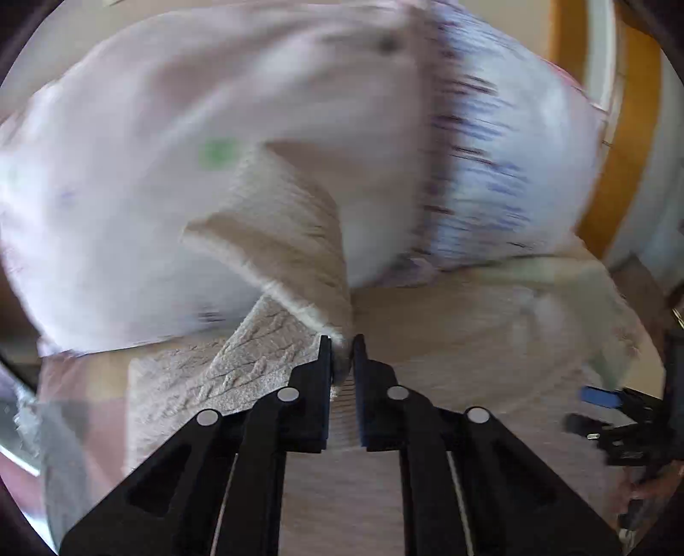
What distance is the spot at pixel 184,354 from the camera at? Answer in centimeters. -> 22.6 centimeters
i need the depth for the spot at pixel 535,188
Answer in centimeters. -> 25.6 centimeters
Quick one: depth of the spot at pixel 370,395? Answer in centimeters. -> 7.6 centimeters
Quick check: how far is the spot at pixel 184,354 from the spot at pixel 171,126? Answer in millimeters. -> 209 millimeters
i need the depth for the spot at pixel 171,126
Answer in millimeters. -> 113 millimeters
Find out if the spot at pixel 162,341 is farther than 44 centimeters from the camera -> No
